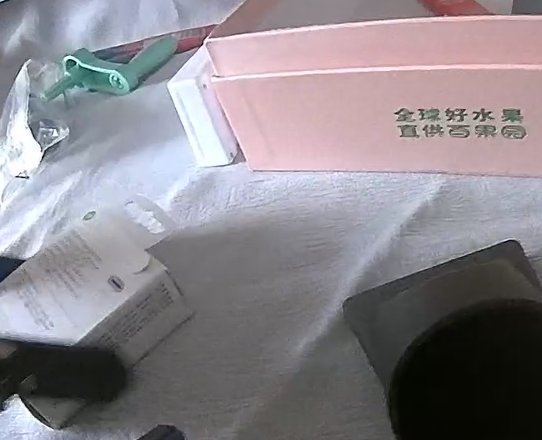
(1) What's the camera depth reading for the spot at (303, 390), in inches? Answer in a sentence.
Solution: The camera is 7.0 inches from the spot at (303, 390).
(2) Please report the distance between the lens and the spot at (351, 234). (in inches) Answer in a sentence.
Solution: That's 8.8 inches.
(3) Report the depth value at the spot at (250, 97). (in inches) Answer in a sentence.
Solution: It's 9.7 inches away.
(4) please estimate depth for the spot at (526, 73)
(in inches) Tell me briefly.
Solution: Close to 7.5 inches.
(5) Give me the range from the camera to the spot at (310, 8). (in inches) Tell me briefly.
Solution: Roughly 12.2 inches from the viewpoint.
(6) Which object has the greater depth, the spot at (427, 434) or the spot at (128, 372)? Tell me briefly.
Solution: the spot at (128, 372)
